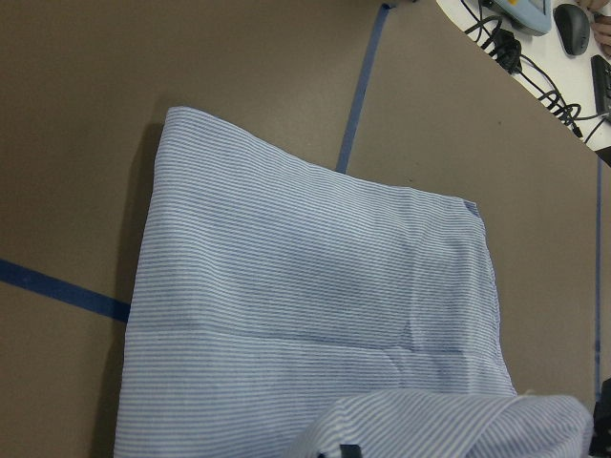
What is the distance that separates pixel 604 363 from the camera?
0.52 meters

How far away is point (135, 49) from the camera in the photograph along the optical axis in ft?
0.93

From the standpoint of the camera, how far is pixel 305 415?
277 mm

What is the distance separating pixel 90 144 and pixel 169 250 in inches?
3.08

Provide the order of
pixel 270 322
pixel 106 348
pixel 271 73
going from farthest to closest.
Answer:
pixel 271 73
pixel 270 322
pixel 106 348

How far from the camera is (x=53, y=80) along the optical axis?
252 mm

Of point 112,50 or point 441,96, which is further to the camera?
point 441,96

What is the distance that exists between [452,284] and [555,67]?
67.5 centimetres

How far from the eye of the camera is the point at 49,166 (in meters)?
0.24

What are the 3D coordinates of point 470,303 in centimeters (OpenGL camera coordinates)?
(13.8, -6.1, -37.4)

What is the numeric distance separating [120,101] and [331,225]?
0.16m

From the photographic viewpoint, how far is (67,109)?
0.830 feet

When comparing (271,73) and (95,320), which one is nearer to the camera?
(95,320)

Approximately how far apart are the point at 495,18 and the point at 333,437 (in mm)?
733

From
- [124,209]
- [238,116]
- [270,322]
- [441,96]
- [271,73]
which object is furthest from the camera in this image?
[441,96]

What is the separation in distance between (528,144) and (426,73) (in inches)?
6.79

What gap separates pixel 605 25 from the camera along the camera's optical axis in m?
0.96

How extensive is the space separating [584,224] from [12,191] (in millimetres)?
601

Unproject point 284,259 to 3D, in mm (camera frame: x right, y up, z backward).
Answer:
(-14, -18, -290)

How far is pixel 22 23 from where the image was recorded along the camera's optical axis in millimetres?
249

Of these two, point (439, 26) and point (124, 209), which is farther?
point (439, 26)

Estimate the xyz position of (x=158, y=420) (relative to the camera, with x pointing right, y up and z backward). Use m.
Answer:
(-0.075, -0.096, -0.226)

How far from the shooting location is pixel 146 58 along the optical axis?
285 mm
